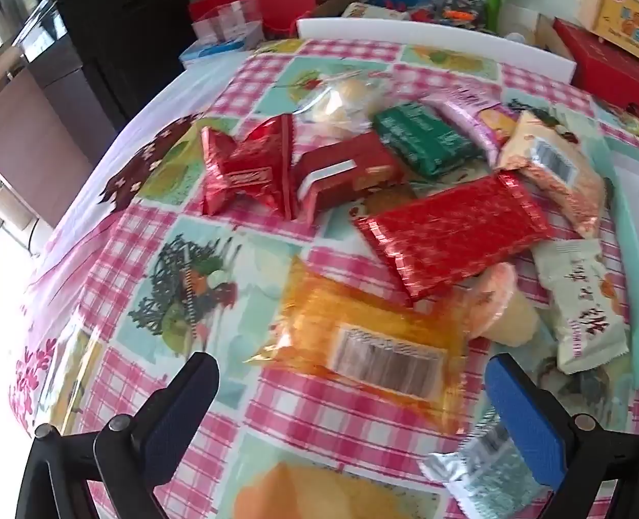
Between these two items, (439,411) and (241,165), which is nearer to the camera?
(439,411)

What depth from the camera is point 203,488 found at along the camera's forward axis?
0.142 metres

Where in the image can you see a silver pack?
(485, 472)

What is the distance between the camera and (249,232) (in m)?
0.226

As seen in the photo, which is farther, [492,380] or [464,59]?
[464,59]

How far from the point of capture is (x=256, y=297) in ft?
0.655

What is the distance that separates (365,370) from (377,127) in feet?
0.650

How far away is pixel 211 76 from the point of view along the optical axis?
1.223 feet

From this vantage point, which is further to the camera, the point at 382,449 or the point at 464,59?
the point at 464,59

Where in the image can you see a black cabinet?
(116, 26)

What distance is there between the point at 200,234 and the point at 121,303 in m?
0.086

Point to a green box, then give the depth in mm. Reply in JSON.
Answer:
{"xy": [424, 137], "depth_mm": 217}

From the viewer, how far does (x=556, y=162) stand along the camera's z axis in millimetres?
164

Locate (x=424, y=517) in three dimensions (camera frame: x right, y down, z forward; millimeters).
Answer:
(51, 137, 118)

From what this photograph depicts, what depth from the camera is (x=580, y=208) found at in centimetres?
16.6

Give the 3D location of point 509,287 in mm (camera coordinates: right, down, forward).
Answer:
(93, 13, 134)

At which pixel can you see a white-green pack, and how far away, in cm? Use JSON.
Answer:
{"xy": [585, 303], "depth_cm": 14.0}

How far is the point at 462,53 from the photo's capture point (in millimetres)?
306

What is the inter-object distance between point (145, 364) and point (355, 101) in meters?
0.247

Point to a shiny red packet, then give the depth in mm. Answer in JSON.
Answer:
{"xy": [449, 231], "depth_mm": 166}

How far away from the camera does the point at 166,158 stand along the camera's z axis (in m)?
0.294

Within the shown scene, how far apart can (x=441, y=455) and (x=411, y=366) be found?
0.189 feet

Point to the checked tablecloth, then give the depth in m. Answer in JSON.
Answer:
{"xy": [352, 421], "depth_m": 0.153}
